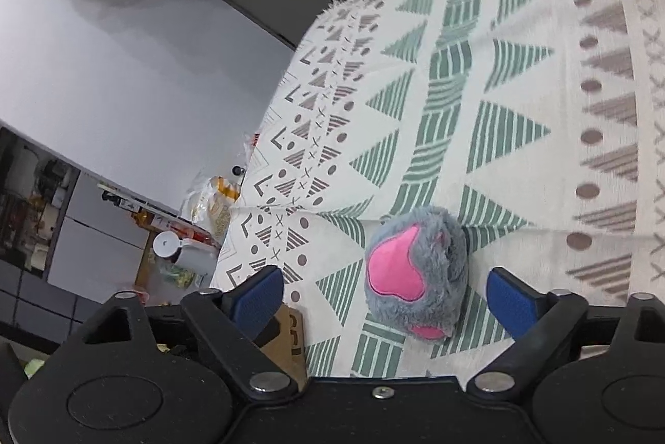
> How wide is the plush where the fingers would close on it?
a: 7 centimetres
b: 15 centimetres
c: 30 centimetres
a
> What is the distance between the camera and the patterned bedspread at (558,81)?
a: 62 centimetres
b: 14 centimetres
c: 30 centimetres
c
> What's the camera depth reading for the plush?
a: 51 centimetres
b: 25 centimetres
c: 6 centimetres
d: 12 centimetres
b
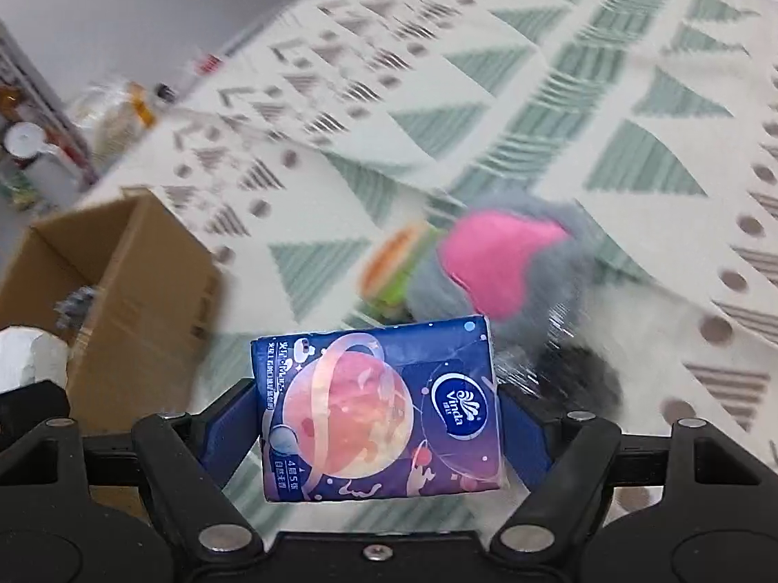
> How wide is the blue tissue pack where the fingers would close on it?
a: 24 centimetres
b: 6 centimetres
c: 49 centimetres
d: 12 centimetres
b
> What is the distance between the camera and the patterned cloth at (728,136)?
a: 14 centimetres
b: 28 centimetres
b
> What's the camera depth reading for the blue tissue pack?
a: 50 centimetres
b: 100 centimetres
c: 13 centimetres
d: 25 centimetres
c
